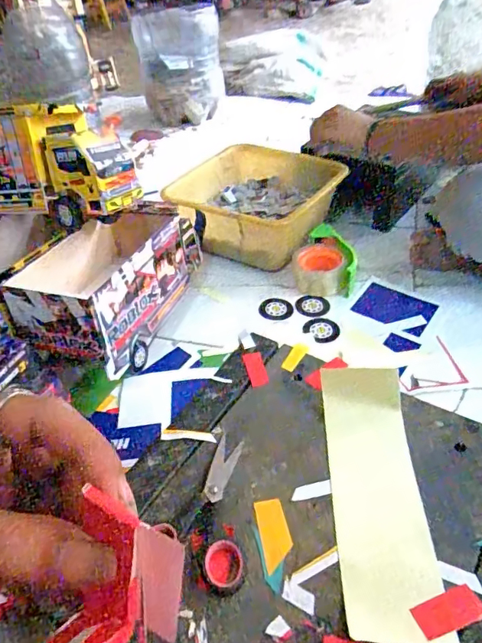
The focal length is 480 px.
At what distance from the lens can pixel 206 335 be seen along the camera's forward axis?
2.431ft

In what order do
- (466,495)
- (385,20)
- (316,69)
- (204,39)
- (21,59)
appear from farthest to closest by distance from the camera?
(385,20) → (316,69) → (204,39) → (21,59) → (466,495)

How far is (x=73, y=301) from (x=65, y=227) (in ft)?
0.504

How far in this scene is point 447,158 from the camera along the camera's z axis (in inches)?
32.17

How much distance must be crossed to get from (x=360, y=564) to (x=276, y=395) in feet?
0.474

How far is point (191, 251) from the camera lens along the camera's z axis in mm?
779

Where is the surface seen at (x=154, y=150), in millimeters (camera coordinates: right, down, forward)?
(-209, -414, 1172)

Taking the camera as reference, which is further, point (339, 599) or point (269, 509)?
point (269, 509)

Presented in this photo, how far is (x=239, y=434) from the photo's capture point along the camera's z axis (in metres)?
0.379

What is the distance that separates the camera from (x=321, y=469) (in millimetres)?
354

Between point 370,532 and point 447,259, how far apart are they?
0.551 m

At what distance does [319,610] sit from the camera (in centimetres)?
28.5

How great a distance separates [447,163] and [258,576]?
2.473ft

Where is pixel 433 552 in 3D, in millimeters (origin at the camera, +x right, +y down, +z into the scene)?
(122, 147, 307)

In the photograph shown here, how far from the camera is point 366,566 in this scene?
303 mm

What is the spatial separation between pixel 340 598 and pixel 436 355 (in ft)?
1.473

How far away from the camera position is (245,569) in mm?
301

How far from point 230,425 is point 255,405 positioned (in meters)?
0.029

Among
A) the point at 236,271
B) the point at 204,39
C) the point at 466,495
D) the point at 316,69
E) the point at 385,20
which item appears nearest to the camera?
the point at 466,495

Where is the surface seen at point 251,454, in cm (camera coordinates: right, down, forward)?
(0.8, 10.0, 36.5)

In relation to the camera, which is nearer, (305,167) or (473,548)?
(473,548)

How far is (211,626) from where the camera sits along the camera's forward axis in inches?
11.08

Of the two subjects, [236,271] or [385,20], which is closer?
[236,271]
